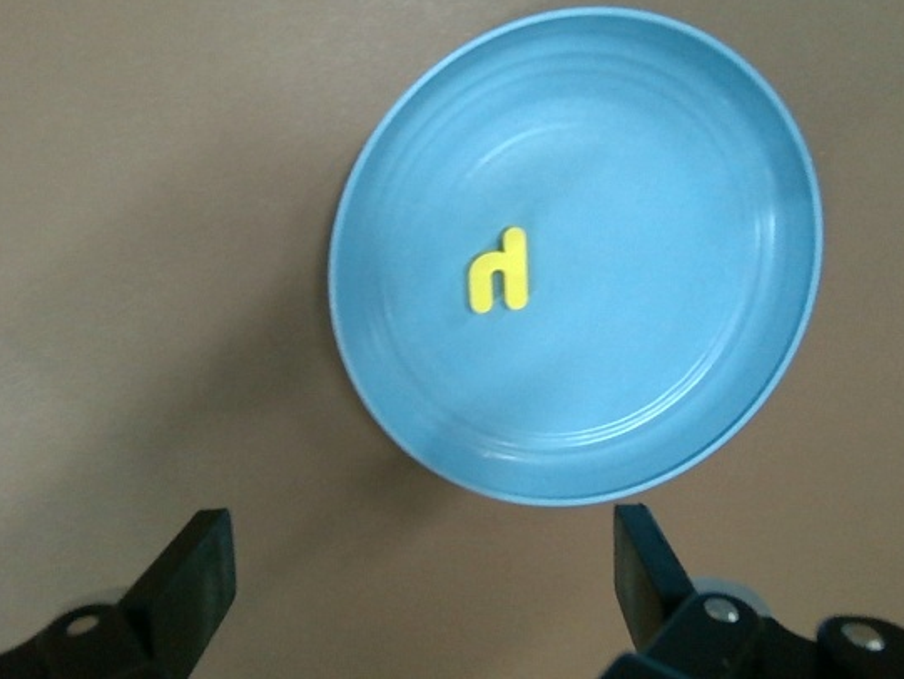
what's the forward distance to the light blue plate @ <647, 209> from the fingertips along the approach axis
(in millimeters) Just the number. 111
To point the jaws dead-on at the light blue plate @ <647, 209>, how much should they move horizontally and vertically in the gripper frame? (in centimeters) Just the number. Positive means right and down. +8.6, -7.6
